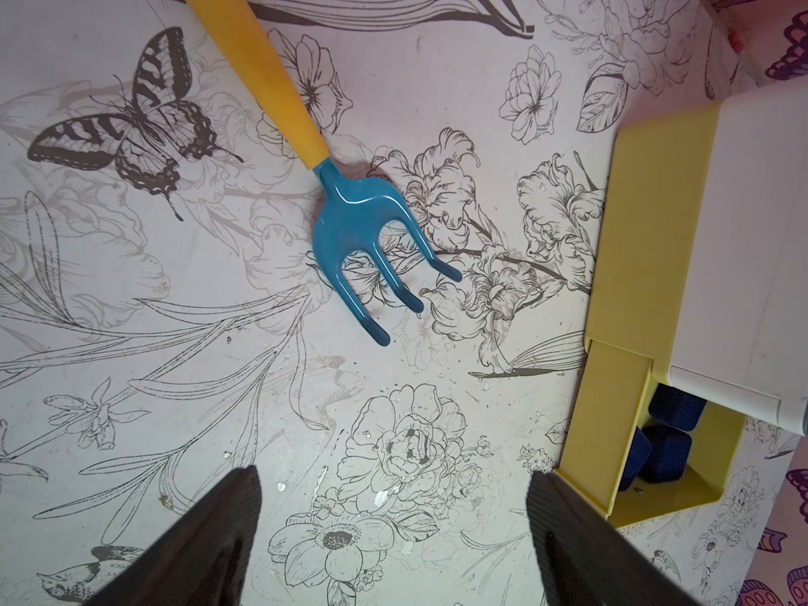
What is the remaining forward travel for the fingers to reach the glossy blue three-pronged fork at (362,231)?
around 15.6 cm
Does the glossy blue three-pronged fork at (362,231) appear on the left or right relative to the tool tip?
left
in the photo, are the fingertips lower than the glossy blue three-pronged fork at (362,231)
yes
